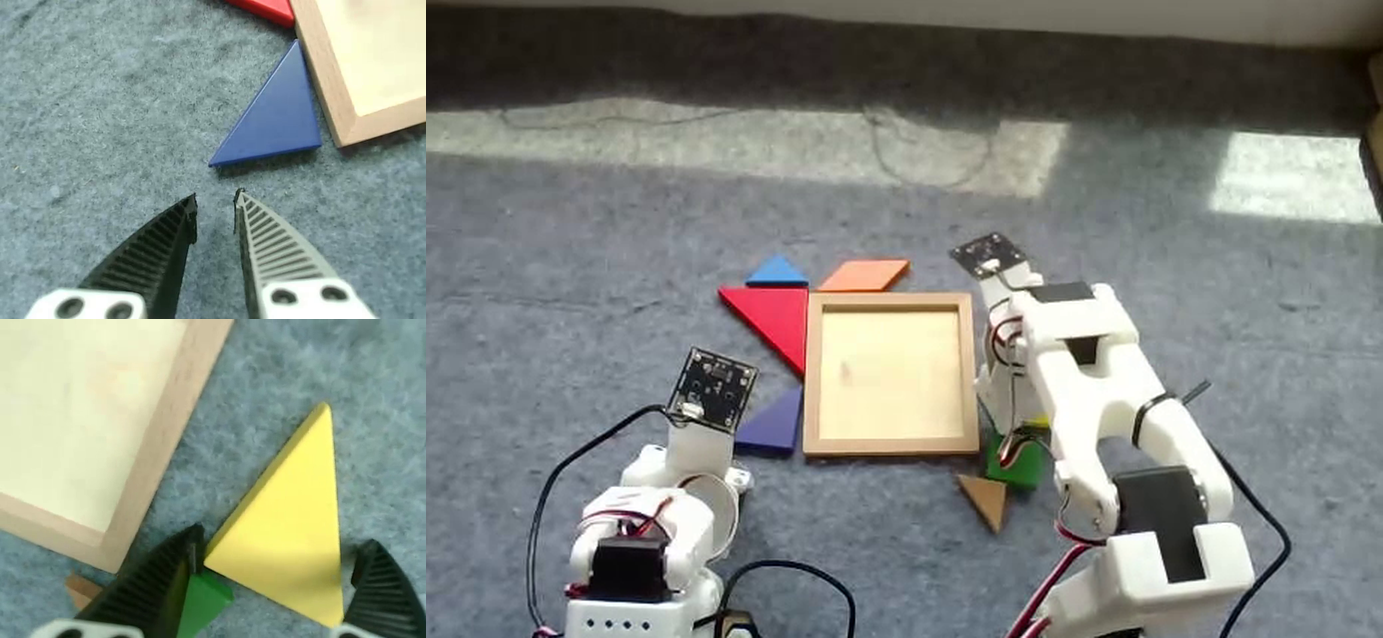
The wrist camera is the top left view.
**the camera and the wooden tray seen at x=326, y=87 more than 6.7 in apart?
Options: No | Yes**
No

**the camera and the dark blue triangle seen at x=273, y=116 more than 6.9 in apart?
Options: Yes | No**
No

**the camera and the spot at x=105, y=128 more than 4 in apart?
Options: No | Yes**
Yes

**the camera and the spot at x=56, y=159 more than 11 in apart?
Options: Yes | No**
No

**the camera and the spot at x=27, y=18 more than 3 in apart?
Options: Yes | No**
Yes

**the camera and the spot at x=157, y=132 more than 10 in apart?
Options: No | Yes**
No

